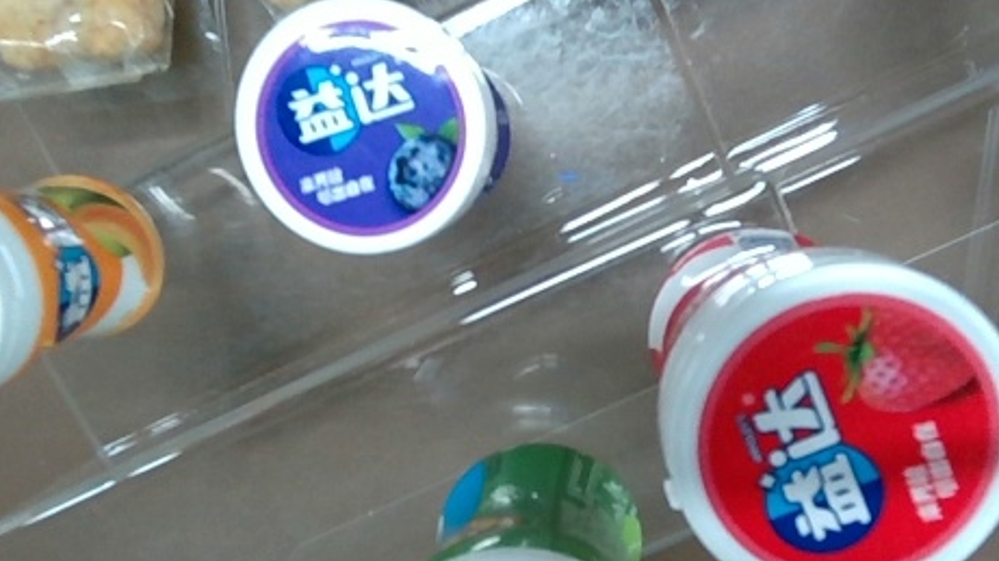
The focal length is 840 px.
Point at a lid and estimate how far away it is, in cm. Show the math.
Position in the image: (367, 131)
Opposite edges: (271, 32), (456, 218)
Size in pixels = sqrt((456 - 271)^2 + (218 - 32)^2) = 262 px
Actual size: about 5.5 cm
Depth = focal length * actual size / size in pixels = 840 * 5.5 / 262 = 17.6 cm
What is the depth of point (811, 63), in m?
0.336
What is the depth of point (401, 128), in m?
0.179
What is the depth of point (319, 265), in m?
0.354
